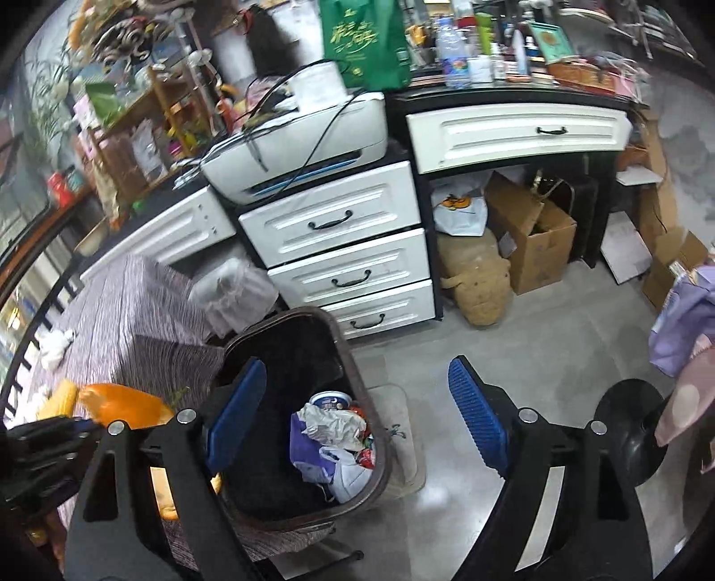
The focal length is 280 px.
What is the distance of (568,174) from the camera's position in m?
0.75

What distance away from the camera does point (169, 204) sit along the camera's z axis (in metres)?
0.57

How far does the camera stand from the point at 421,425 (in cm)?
72.8

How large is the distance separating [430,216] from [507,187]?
1.432 feet

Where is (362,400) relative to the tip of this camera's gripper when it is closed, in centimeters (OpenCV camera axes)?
(0.3, 8.4, 15.3)

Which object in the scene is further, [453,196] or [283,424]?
[453,196]

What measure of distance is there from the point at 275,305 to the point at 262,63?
2.643 ft

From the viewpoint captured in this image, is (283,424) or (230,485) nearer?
(230,485)

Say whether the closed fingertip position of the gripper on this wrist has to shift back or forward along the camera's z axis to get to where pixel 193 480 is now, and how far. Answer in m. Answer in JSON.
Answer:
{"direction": "back", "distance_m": 0.083}

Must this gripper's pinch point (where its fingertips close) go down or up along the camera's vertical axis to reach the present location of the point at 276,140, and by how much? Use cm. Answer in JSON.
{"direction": "up", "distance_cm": 33.2}

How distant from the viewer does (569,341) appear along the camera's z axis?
2.418ft

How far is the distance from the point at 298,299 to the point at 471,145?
2.094 feet

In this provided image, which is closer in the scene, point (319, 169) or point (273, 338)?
point (273, 338)

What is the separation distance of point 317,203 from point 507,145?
49.9 centimetres

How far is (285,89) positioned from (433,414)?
0.98 m

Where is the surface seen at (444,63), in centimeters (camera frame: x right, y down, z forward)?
(20.7, -54.7, 47.3)

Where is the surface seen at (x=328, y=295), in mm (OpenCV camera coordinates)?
(-91, 18, 811)

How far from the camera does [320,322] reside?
15.78 inches

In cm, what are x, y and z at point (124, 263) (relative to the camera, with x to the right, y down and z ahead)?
(-49.0, -5.6, 41.7)

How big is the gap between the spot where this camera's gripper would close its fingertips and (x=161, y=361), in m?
0.26

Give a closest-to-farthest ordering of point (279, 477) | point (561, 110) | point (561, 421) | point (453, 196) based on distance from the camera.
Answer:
point (279, 477), point (561, 110), point (561, 421), point (453, 196)

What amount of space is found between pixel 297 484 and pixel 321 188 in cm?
61.6

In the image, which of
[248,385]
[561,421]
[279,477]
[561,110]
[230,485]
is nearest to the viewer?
[248,385]

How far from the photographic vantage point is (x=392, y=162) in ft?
1.88

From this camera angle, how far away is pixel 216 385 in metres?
0.36

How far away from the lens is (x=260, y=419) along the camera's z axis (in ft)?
1.42

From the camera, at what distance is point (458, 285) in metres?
0.84
